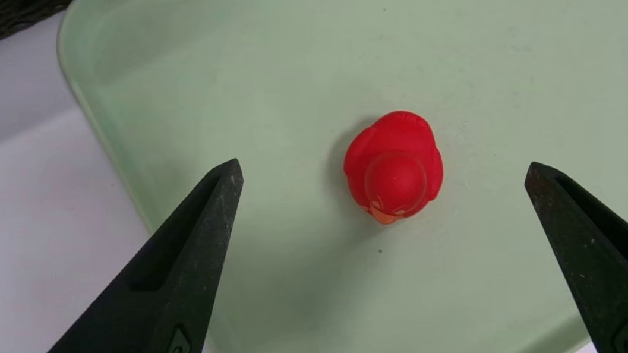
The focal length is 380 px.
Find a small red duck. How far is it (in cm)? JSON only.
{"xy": [394, 165], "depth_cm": 15.7}
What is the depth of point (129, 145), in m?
0.19
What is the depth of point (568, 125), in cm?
20.6
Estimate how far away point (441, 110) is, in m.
0.20
